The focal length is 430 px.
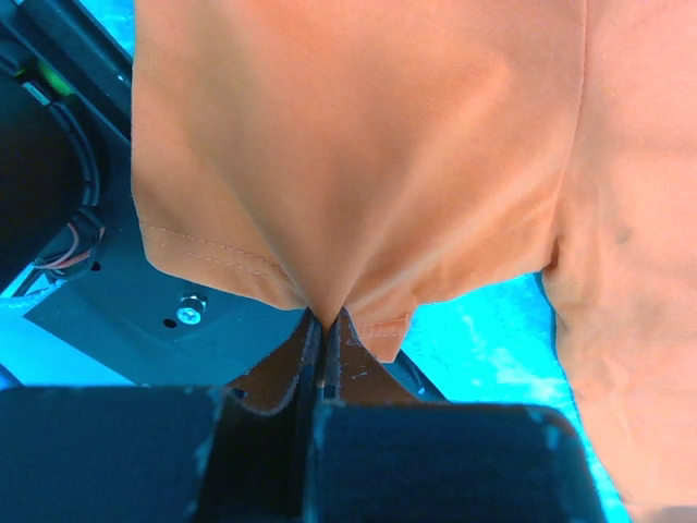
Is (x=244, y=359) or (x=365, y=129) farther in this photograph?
(x=244, y=359)

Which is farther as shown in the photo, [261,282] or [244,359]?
[244,359]

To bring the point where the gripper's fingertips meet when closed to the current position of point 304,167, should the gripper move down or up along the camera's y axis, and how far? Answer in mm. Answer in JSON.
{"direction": "up", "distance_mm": 49}

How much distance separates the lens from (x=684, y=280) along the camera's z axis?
177 millimetres

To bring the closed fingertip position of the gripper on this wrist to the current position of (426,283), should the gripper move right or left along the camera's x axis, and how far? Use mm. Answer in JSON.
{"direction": "right", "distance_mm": 38}

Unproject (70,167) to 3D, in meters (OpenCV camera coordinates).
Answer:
(-0.084, -0.029, 0.128)

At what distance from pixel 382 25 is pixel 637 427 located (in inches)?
10.39

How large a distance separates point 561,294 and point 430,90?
109mm

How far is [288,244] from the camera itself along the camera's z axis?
14.9 cm

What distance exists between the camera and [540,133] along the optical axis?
13.8cm

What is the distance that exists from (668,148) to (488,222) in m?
0.064

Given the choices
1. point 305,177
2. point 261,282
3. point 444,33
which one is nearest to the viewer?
point 444,33

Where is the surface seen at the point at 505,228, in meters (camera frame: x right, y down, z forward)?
(0.060, -0.014, 0.159)

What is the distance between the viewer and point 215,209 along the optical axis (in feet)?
0.503

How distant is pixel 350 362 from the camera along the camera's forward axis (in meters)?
0.093

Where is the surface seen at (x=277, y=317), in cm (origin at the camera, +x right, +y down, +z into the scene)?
(-3.2, 2.4, 19.6)

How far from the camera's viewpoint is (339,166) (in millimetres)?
140

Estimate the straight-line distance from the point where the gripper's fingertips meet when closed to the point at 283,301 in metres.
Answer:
0.031

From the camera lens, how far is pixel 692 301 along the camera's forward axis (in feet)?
0.600

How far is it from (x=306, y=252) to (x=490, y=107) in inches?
2.98

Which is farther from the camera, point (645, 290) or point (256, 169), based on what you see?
point (645, 290)

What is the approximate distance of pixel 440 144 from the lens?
13.6 cm

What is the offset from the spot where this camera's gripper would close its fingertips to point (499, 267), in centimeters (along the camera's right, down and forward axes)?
(6.7, -1.6, 2.0)

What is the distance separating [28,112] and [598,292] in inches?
8.33

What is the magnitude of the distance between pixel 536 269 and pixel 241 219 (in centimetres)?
11.8

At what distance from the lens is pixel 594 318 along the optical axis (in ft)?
0.624

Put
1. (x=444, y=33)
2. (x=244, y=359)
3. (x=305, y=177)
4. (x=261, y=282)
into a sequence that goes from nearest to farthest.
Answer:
(x=444, y=33)
(x=305, y=177)
(x=261, y=282)
(x=244, y=359)
